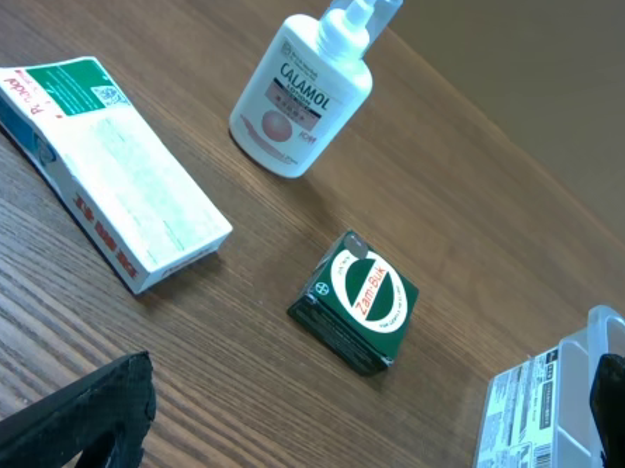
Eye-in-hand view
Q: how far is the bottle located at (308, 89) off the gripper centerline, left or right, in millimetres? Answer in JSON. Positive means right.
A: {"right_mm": -38}
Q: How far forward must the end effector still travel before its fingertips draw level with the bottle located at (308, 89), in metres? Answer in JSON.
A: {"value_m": 0.195}
